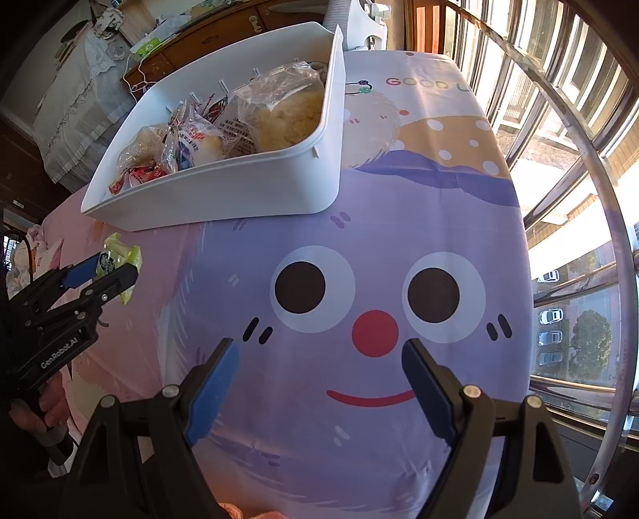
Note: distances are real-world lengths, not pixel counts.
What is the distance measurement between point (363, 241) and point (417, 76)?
25.5cm

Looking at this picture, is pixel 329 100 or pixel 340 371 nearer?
pixel 329 100

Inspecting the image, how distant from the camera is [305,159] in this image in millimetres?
122

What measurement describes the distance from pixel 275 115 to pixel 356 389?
0.192 m

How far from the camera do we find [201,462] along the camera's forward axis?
167 millimetres

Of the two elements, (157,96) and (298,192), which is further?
(157,96)

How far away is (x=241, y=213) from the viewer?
0.198m

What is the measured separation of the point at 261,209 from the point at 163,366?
0.186m

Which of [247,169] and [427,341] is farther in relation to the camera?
[427,341]

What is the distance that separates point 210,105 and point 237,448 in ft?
1.426

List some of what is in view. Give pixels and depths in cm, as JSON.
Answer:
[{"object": "purple tablecloth", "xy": [399, 224], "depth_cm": 18.1}]

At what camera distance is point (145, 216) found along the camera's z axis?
20.4cm

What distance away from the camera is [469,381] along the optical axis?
141 millimetres

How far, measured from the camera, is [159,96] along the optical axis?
0.825 ft

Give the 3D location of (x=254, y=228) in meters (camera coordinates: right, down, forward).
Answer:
(-0.059, -0.042, 0.209)

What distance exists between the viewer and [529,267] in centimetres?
14.7

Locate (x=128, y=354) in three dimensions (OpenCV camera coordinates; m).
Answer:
(-0.232, 0.096, 0.216)

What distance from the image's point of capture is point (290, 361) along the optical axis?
0.174 metres
